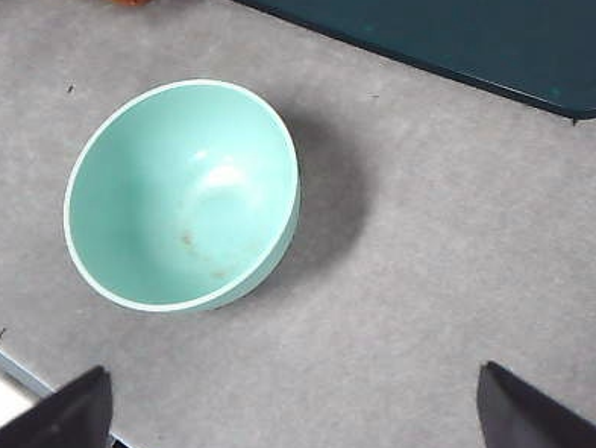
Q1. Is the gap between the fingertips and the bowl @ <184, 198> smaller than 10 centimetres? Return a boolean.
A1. false

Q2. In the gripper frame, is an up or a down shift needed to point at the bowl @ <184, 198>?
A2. down

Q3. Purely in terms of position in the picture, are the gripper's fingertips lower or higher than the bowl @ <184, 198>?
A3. lower

